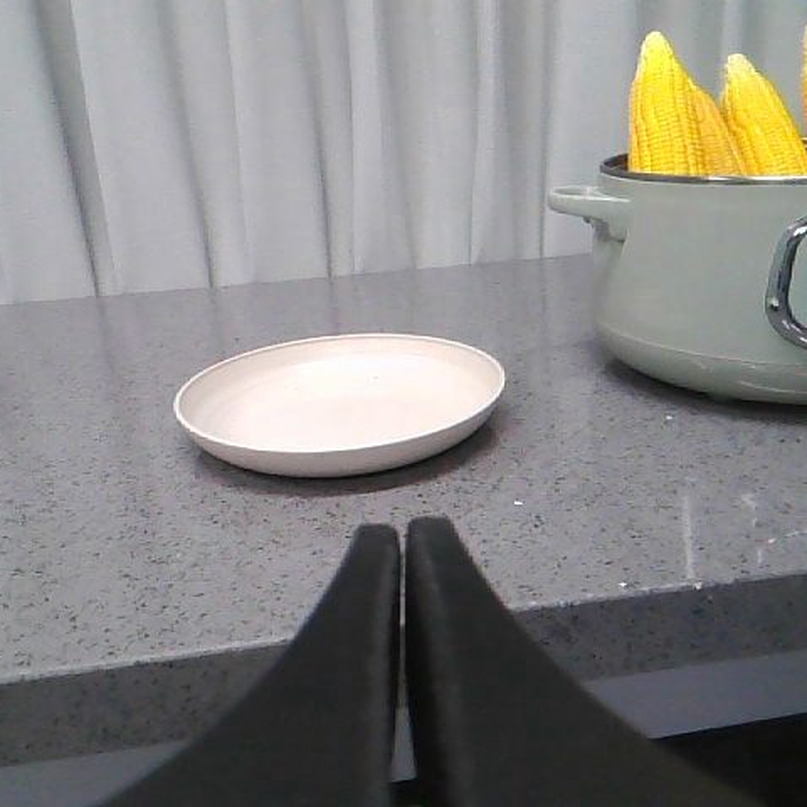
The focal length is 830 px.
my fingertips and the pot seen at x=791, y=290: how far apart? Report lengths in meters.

0.376

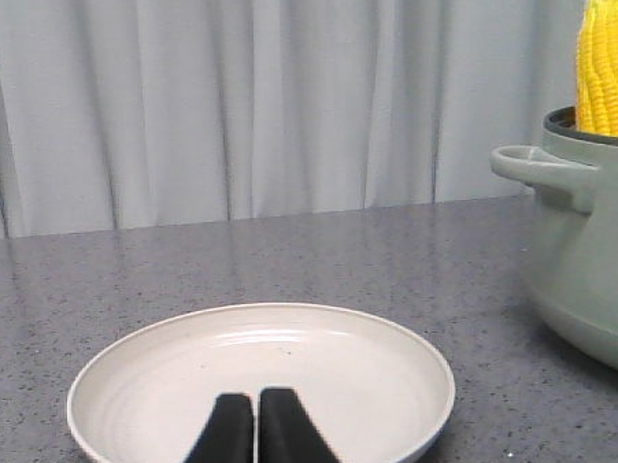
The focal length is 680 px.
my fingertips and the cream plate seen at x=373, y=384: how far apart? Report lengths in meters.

0.268

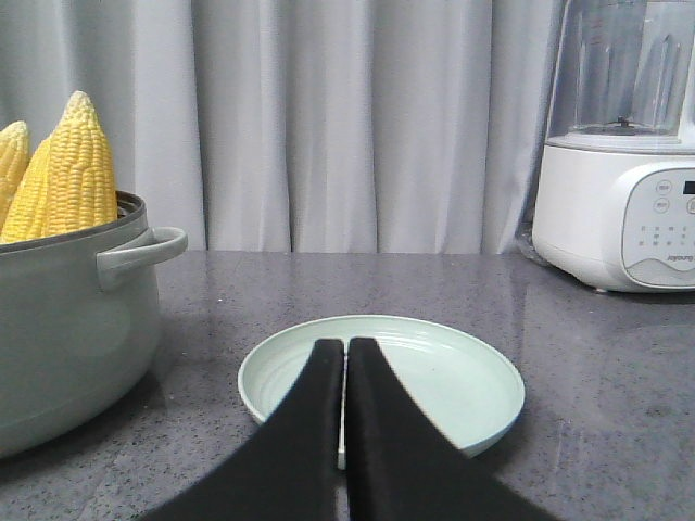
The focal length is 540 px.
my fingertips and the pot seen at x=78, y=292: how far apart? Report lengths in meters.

0.249

